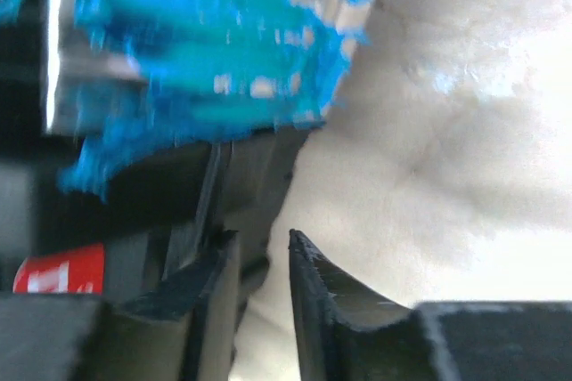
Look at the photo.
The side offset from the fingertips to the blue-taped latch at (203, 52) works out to 1.3 centimeters to the left.
